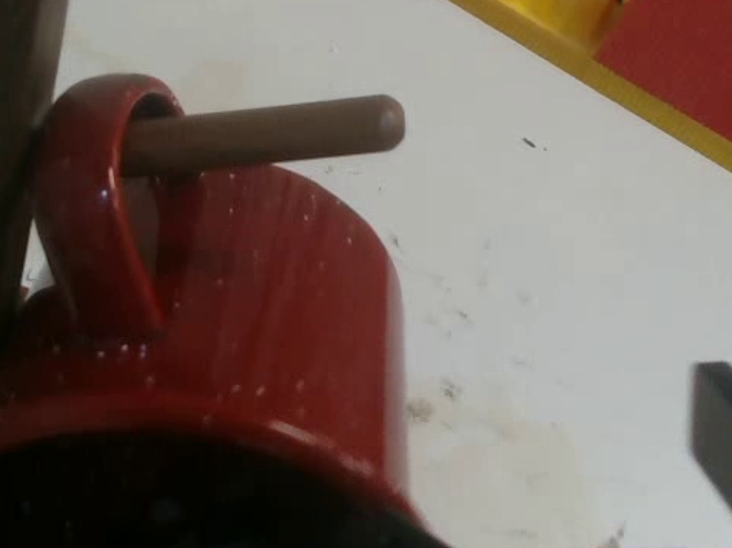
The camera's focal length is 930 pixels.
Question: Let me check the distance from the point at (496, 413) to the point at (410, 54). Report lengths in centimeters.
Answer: 23.4 centimeters

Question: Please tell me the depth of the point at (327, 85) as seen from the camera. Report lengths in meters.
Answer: 0.457 meters

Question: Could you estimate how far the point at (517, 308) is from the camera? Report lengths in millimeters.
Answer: 394 millimeters

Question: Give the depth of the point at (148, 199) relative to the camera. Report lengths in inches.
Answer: 6.8 inches

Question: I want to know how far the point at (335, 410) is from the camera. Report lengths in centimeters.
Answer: 15.4 centimeters

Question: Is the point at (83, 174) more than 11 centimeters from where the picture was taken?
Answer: Yep

